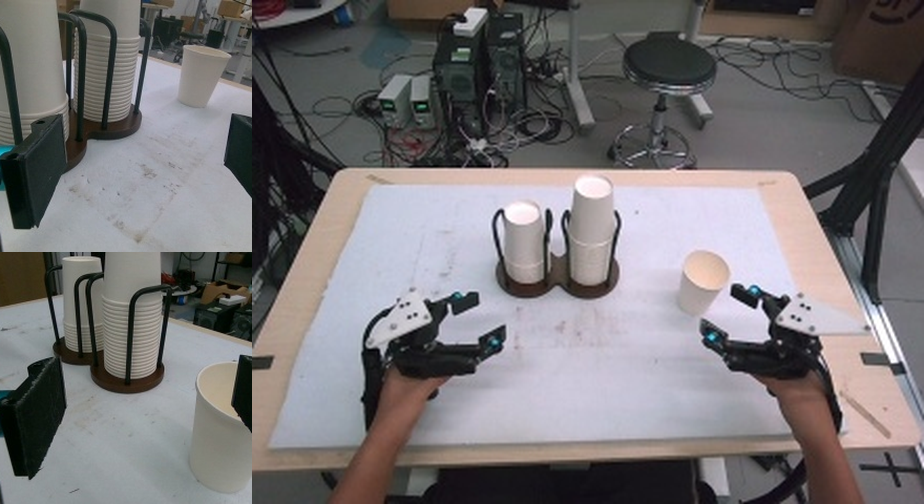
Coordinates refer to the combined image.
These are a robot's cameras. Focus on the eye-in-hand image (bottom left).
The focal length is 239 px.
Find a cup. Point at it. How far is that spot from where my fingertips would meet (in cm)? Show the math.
Where the fingertips would meet: at (149, 396), depth ≈ 11.2 cm
Cup: at (226, 430), depth ≈ 15.4 cm
Ahead = object depth - fingertip depth = 15.4 - 11.2 = 4.2 cm
Right of the fingertips ≈ 5.3 cm
Down from the fingertips ≈ 2.4 cm
Total distance = √(ahead² + right² + down²) = √(4.2² + 5.3² + 2.4²) = 7.2 cm
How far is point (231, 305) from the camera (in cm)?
167.1
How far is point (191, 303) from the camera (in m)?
2.96
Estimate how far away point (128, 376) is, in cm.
30.3
